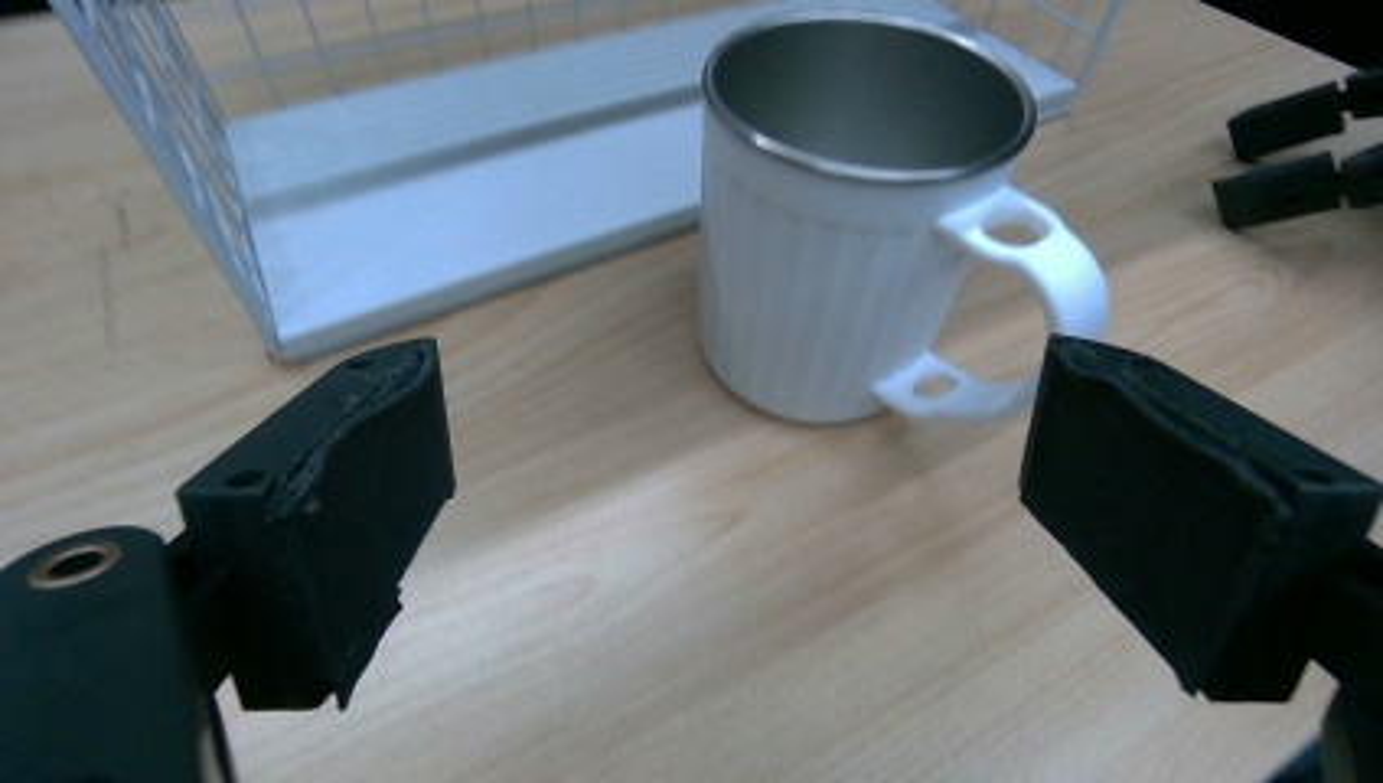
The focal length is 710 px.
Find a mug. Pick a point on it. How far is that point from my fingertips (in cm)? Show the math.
Where the fingertips would meet: at (755, 404), depth ≈ 11.2 cm
Mug: at (846, 246), depth ≈ 17.6 cm
Ahead = object depth - fingertip depth = 17.6 - 11.2 = 6.4 cm
Right of the fingertips ≈ 2.8 cm
Down from the fingertips ≈ -3.8 cm
Distance = sqrt(ahead^2 + right^2 + down^2) = sqrt(6.4^2 + 2.8^2 + (-3.8)^2) = 8.0 cm
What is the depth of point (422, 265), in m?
0.26
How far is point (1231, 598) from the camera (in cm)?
6.9
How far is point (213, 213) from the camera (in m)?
0.21
